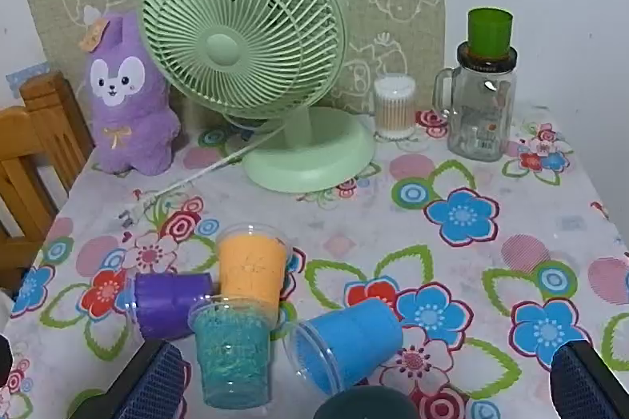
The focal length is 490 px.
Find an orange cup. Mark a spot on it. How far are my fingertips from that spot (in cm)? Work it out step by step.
Where the fingertips would meet: at (369, 346), depth ~ 12.9 cm
Orange cup: at (251, 253), depth ~ 44.0 cm
Forward = object depth - fingertip depth = 44.0 - 12.9 = 31.1 cm
Right of the fingertips ~ -10.5 cm
Down from the fingertips ~ 0.3 cm
Total distance = sqrt(forward**2 + right**2 + down**2) = sqrt(31.1**2 + (-10.5)**2 + 0.3**2) = 32.8 cm
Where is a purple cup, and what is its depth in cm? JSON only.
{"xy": [162, 297], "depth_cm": 40.9}
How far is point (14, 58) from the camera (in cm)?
60.7
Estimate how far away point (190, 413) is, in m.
0.388
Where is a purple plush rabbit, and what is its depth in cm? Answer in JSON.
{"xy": [136, 127], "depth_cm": 60.1}
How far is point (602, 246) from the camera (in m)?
0.505
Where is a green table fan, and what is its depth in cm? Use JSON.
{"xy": [242, 15], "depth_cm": 40.0}
